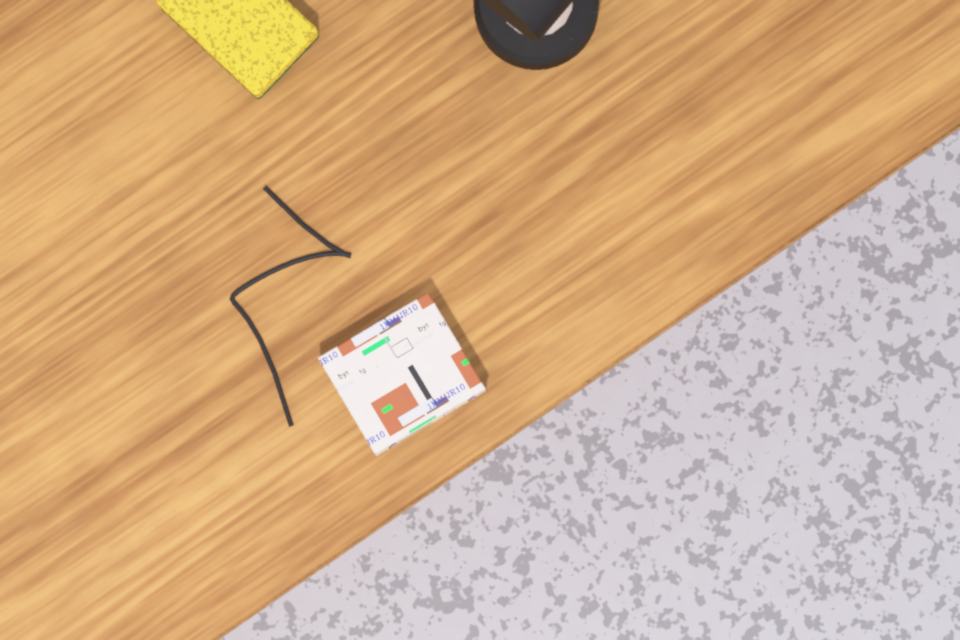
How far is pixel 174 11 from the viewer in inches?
100.69

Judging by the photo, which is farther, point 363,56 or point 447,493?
point 447,493

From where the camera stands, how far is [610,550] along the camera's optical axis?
3.286 metres

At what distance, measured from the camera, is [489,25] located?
254.3 cm

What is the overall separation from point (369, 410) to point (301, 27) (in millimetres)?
255

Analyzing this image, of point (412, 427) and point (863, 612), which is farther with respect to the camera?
point (863, 612)

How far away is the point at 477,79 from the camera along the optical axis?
2.575 metres

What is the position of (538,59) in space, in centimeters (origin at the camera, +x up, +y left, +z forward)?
(16.9, -3.8, 254.2)

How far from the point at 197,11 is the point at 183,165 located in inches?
4.01

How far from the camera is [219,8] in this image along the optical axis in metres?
2.557

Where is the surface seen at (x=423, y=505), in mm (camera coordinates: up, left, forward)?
(-156, 48, 3292)

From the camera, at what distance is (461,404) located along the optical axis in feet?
8.350

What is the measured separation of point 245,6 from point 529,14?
0.244 meters

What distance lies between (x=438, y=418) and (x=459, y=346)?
0.051 m

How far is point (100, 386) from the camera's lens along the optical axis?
256.2cm

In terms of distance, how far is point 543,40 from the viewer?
254.1 cm
